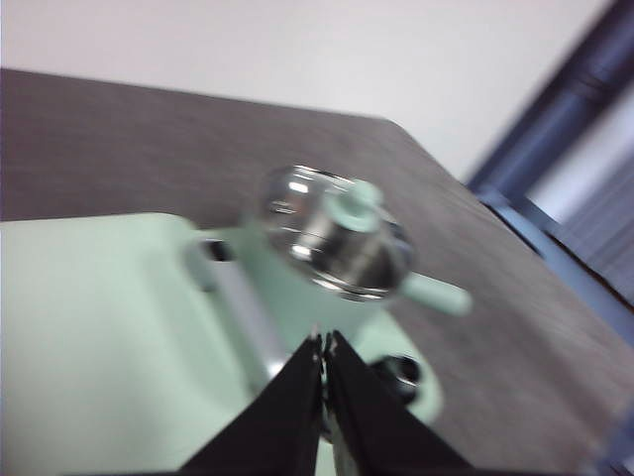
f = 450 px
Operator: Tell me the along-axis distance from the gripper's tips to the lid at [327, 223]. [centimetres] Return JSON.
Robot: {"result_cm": 26.1}
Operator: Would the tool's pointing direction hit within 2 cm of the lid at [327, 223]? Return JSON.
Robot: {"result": false}
